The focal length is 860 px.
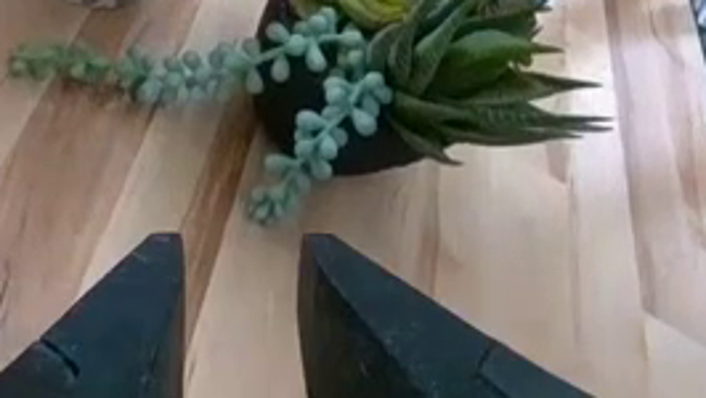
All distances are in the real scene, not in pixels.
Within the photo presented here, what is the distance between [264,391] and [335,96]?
0.108m

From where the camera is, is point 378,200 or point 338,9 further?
point 378,200

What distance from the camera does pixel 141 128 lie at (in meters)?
0.339

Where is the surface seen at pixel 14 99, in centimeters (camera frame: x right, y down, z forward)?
(-12.8, -3.7, 30.8)

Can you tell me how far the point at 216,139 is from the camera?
36.0 centimetres

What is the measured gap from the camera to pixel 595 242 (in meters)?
0.480

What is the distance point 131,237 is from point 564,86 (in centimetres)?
17.1

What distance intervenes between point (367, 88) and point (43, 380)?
264 millimetres

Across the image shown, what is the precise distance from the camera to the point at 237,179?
35.5 cm

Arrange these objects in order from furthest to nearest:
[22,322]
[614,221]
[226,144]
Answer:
[614,221], [226,144], [22,322]

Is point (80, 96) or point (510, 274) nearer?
point (80, 96)

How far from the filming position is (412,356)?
0.077 metres

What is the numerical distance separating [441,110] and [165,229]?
11.0 centimetres

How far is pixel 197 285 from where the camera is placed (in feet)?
1.041

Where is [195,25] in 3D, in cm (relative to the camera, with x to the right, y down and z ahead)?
(-7.3, -8.1, 39.0)

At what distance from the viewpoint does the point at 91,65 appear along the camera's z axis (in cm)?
32.7

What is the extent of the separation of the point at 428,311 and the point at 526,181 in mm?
397

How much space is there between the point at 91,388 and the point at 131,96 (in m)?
0.293

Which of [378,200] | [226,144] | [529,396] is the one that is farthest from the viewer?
[378,200]

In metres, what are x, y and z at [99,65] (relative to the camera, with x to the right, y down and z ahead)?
(-0.101, -0.053, 0.328)

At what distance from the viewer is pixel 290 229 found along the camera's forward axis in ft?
1.179

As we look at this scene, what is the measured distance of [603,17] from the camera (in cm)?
64.2

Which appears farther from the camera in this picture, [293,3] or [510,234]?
[510,234]
